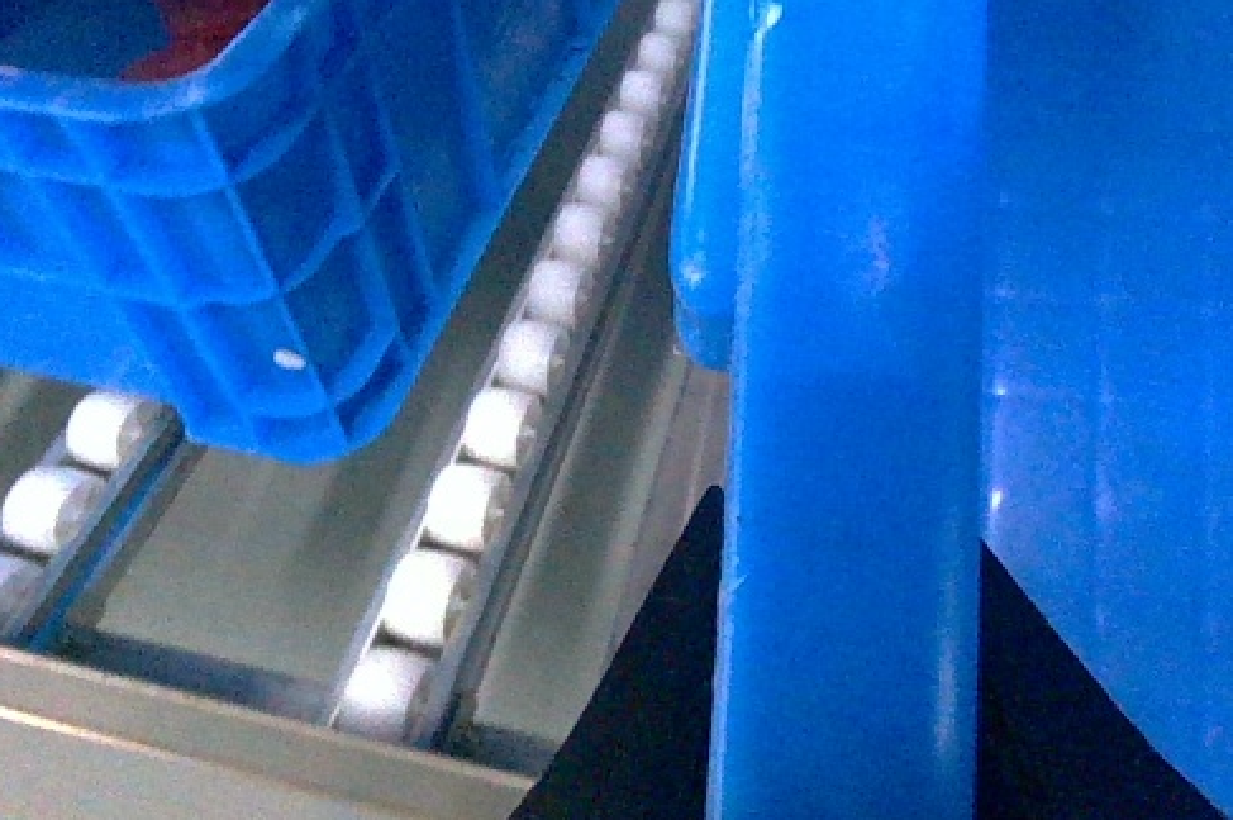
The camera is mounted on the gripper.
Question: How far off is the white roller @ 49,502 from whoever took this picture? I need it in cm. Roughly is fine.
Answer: Depth: 37 cm.

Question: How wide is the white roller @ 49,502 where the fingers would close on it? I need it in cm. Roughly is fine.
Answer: Maybe 3 cm.

